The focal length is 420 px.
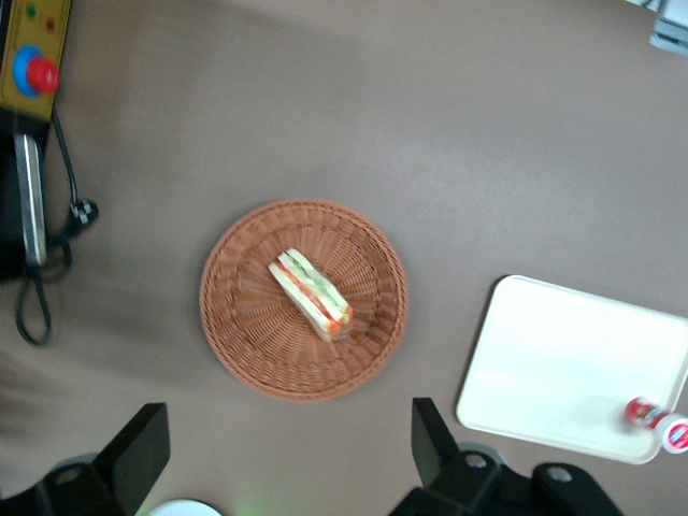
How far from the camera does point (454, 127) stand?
2.072 feet

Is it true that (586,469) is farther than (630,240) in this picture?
Yes

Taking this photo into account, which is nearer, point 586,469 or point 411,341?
point 411,341

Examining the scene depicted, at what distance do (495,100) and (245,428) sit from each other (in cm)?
64.3

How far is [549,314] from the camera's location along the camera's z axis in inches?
26.82

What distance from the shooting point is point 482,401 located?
27.22 inches

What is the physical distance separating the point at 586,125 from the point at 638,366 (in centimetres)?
41.5

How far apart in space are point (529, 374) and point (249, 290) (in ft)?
1.56

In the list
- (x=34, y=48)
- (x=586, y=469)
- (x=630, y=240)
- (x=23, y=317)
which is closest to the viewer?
(x=34, y=48)

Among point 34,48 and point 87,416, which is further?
point 87,416

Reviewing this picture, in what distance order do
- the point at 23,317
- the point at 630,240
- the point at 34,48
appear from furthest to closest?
the point at 630,240
the point at 23,317
the point at 34,48

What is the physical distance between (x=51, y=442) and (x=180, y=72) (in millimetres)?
593

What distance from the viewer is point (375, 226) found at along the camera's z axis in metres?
0.59

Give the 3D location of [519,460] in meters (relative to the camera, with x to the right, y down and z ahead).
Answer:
(0.298, 0.340, 0.713)

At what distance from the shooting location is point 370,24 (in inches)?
23.73

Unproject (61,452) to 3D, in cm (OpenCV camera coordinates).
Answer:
(-44.4, 29.4, 64.5)

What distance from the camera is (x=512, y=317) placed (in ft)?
2.22

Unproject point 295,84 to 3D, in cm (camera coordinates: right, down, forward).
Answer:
(-7.5, -26.0, 60.5)

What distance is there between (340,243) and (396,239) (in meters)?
0.09

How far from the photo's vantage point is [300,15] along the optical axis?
593mm

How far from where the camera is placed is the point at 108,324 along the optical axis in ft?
2.05

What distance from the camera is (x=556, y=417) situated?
70.7 centimetres

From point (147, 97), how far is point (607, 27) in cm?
69.3
